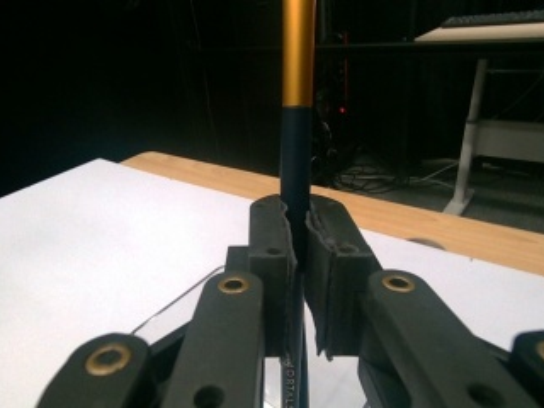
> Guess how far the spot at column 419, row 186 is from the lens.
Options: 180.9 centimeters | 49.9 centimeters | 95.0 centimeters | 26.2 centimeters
180.9 centimeters
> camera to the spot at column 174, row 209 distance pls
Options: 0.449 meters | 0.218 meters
0.449 meters
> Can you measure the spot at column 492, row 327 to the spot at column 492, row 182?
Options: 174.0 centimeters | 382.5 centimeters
174.0 centimeters
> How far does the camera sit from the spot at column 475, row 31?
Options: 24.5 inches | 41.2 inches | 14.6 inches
41.2 inches
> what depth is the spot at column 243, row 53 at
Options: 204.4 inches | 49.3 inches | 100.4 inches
49.3 inches
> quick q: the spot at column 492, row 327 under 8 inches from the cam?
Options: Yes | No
No
